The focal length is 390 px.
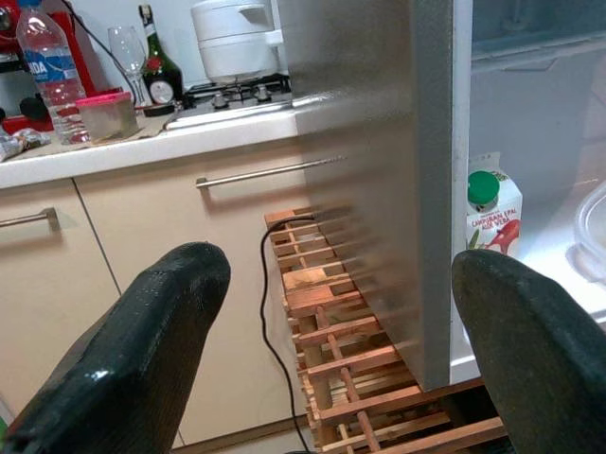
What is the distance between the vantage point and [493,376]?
0.274ft

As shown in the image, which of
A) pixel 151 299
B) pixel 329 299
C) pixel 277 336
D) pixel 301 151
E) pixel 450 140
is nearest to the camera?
pixel 151 299

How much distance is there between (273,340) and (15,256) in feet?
1.629

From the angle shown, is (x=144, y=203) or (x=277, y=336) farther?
(x=277, y=336)

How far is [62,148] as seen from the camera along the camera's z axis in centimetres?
63.6

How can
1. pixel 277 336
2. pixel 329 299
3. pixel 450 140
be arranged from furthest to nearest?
pixel 277 336, pixel 329 299, pixel 450 140

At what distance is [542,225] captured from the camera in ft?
1.413

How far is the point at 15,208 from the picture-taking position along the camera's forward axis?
2.060 ft

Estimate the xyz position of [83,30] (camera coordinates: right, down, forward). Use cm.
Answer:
(-54.0, -47.8, 91.8)

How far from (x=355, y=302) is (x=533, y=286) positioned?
0.381 m

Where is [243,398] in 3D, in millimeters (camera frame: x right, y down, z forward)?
(-144, 388, 871)

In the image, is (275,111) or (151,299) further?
(275,111)

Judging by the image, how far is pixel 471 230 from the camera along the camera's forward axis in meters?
0.339

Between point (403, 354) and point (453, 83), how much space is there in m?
0.223

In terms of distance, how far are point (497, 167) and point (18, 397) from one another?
37.78 inches

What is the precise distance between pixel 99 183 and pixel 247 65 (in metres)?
0.438

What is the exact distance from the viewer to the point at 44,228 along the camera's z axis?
0.646m

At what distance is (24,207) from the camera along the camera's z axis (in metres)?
0.630

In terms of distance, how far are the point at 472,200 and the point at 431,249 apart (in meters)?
0.112

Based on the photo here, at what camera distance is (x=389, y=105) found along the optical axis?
0.788ft

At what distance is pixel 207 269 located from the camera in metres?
0.089

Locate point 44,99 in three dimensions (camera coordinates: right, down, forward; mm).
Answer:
(-443, -217, 639)
